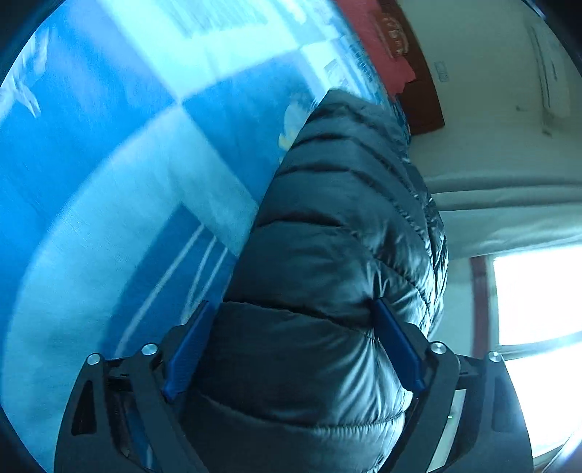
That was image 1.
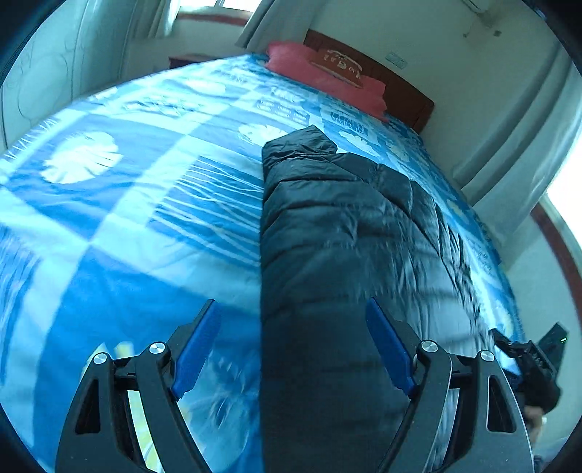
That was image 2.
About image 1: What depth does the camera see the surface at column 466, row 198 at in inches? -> 30.2 inches
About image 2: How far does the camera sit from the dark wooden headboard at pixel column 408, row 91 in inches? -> 48.1 inches
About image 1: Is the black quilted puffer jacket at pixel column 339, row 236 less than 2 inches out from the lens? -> Nope
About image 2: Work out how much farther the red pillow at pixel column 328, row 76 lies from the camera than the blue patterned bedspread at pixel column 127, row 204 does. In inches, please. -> 30.8 inches
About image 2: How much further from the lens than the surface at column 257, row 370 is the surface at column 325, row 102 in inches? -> 25.1 inches
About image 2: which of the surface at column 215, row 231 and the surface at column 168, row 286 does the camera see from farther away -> The surface at column 215, row 231
